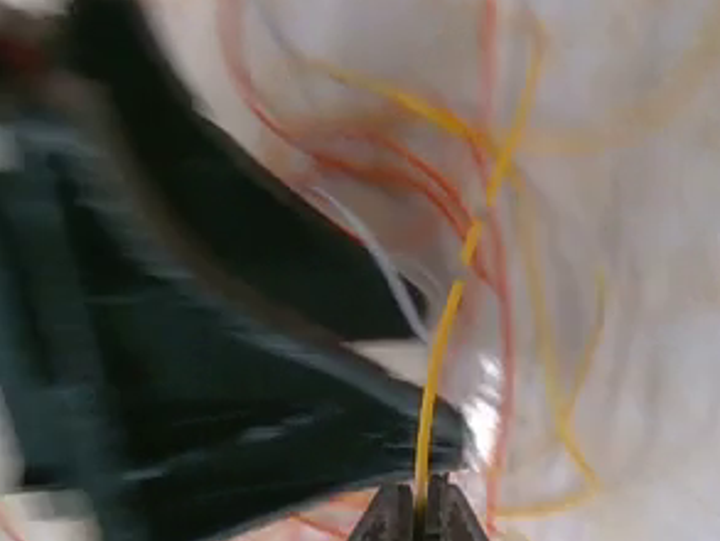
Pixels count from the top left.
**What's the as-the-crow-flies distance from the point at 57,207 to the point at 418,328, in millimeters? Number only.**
127

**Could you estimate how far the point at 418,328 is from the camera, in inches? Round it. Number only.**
11

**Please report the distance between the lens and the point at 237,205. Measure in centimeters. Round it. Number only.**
25

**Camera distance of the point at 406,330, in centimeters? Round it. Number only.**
27

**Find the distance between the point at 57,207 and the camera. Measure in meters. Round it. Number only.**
0.17

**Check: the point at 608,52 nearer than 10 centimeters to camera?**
no

